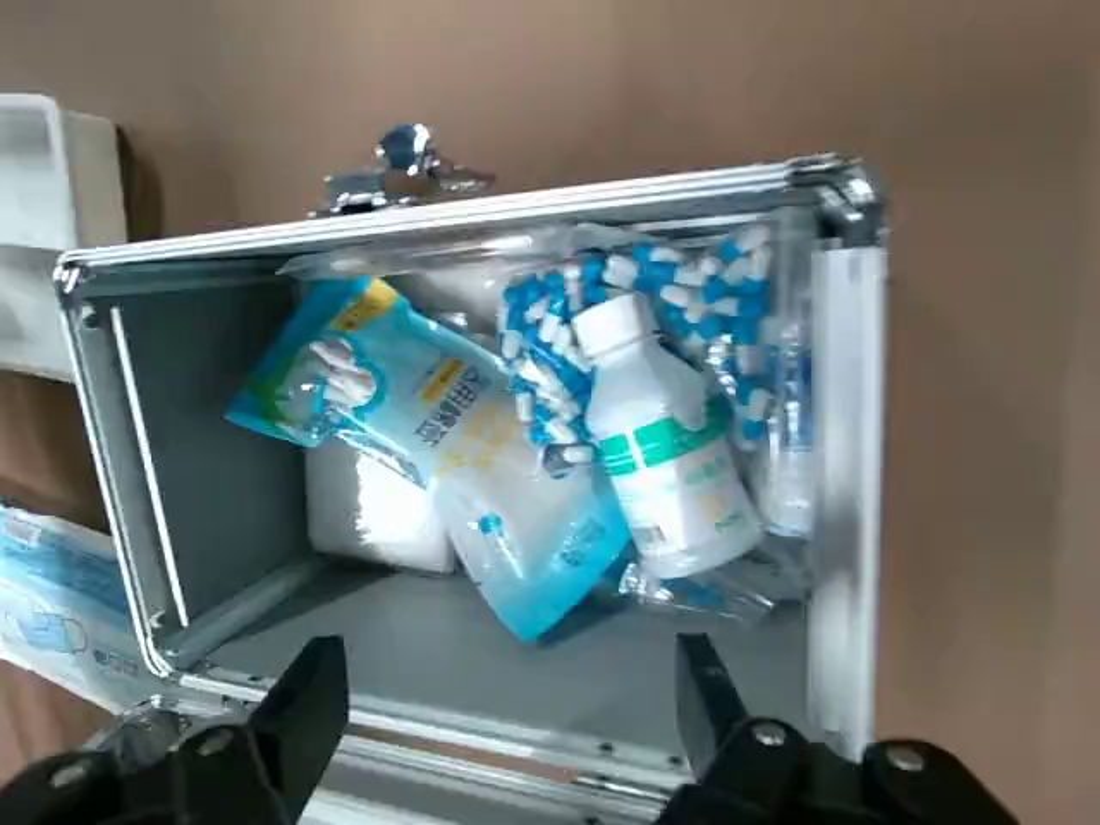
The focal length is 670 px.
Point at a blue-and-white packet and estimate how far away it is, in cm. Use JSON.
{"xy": [452, 413], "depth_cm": 26.8}
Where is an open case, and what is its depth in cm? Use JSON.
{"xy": [207, 463], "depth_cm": 26.7}
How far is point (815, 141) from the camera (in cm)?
23.7
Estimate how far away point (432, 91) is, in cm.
28.5
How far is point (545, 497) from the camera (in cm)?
26.2
